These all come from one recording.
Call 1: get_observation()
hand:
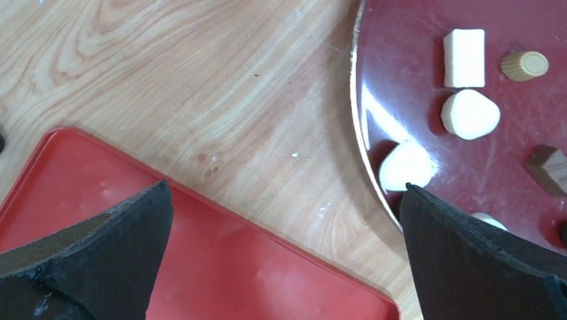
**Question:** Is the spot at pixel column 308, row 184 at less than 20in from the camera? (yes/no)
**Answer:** yes

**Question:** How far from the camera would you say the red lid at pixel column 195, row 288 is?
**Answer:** 10in

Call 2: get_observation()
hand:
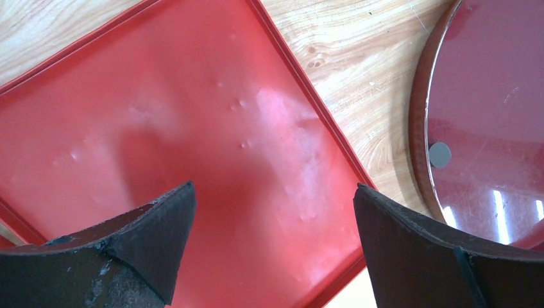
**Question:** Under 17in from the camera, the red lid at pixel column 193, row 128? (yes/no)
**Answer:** yes

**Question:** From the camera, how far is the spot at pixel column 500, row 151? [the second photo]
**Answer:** 11in

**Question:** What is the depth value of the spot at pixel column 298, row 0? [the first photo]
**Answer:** 10in

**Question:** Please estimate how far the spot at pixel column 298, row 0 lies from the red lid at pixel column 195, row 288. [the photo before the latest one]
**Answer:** 8in

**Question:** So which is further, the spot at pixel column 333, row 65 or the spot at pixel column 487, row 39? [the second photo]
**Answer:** the spot at pixel column 487, row 39

